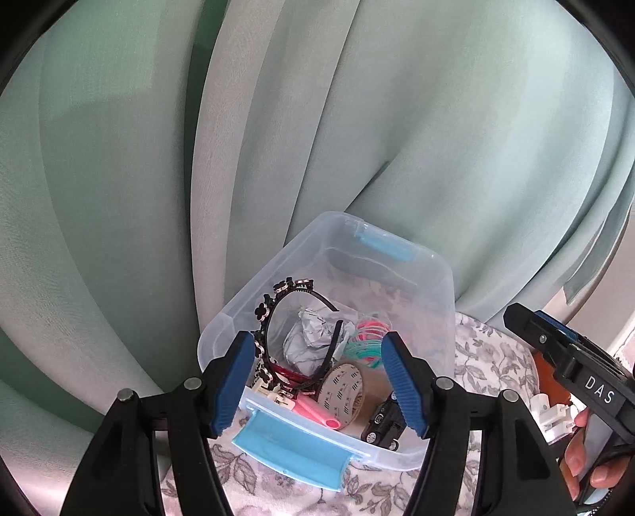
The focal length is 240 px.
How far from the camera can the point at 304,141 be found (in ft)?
0.903

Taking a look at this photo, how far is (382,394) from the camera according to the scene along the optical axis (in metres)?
0.201

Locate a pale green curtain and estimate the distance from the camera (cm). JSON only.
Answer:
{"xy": [437, 139], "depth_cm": 26.5}

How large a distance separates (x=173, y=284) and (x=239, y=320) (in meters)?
0.159

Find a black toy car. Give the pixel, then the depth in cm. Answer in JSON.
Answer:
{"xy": [387, 421], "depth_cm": 17.3}

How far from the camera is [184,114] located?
0.172 meters

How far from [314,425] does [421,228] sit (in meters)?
0.343

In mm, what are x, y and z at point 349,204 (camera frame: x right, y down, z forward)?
(55, -113, 390)

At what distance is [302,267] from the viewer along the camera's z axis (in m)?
0.332

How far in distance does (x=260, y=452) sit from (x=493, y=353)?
522mm

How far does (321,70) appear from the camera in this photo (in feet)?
0.688

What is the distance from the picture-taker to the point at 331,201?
375 millimetres

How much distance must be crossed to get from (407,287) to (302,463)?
12.41 inches

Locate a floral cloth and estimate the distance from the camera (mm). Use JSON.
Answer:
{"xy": [488, 357], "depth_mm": 405}

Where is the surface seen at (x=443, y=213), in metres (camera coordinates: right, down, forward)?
(0.205, -0.095, 0.345)

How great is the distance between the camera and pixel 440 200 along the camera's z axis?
330 mm

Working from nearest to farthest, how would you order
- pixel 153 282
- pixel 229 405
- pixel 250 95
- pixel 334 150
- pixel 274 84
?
pixel 229 405 < pixel 250 95 < pixel 274 84 < pixel 153 282 < pixel 334 150

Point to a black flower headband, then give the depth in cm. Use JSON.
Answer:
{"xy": [262, 311], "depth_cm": 22.3}

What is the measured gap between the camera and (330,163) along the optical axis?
32.6 cm

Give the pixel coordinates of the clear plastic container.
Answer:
(447, 286)

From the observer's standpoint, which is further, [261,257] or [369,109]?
[261,257]

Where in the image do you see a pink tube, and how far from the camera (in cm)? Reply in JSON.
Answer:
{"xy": [318, 411], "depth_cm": 20.7}
